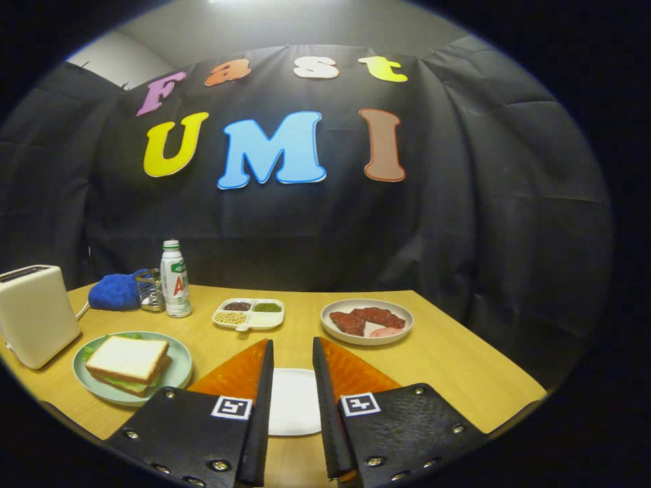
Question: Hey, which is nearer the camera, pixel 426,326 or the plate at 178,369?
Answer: plate at 178,369

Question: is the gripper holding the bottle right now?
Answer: No, it's standing on the table.

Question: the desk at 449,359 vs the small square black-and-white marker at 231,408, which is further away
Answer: desk

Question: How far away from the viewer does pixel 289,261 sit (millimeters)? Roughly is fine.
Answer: 683

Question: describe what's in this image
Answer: A two-fingered gripper with orange and black fingers faces a light wood table holding a toaster, a sandwich on a green plate, a bottle, a blue cloth and dishes of food, with colorful letters spelling "Fast UMI" on a black curtain behind.

